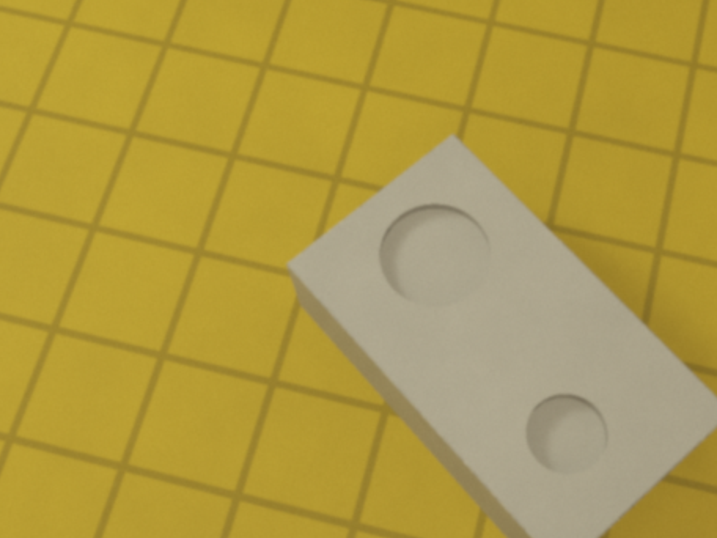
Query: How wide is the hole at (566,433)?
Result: About 2.4 centimeters
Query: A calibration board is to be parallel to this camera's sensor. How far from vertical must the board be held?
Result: About 68°
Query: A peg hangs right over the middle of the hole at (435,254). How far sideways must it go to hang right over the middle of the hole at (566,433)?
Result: About 6.8 centimeters
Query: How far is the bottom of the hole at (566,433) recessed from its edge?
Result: About 0.5 centimeters
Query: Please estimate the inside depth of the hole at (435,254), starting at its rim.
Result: About 0.4 centimeters
